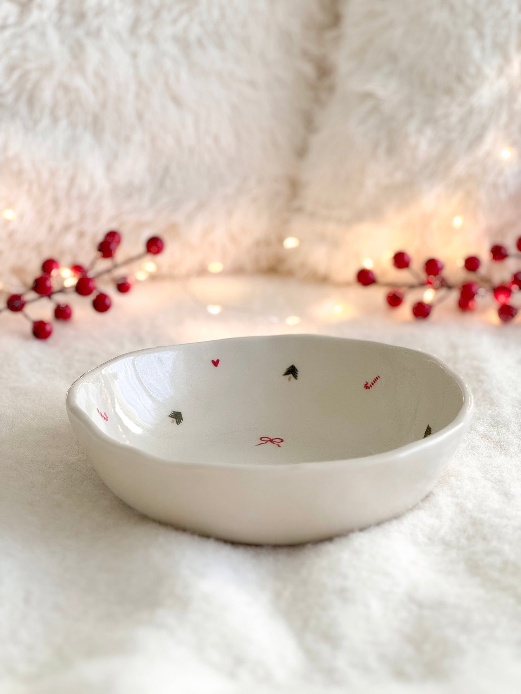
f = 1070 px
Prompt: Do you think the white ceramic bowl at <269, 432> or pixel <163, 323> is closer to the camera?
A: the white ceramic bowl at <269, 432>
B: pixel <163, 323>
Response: A: the white ceramic bowl at <269, 432>

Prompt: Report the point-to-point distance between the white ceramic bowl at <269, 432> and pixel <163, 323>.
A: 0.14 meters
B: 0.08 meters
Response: A: 0.14 meters

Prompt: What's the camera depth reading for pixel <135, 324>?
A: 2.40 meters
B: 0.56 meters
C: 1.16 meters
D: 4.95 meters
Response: B: 0.56 meters

